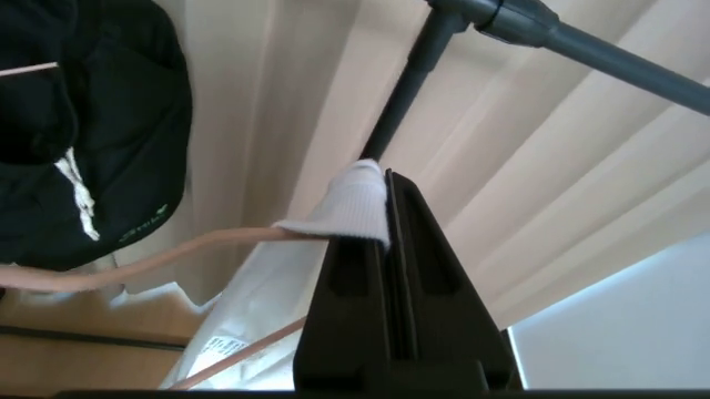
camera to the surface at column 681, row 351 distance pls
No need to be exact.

About 88 centimetres from the camera.

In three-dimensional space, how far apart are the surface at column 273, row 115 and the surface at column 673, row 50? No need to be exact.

Somewhere around 63 centimetres.

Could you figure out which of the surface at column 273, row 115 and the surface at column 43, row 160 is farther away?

The surface at column 273, row 115 is farther.

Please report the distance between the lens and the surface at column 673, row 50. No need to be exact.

Maybe 52 centimetres.

